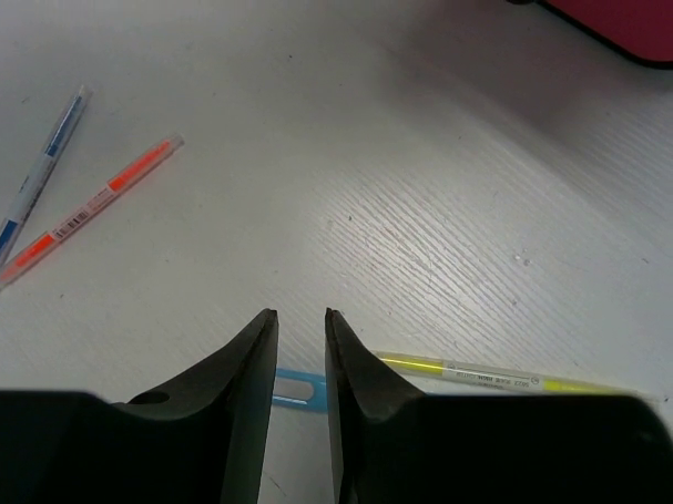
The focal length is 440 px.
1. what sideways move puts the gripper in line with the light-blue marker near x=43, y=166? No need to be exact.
Probably 7 inches to the left.
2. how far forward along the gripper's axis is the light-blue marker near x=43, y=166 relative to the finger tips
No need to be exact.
About 6 inches.
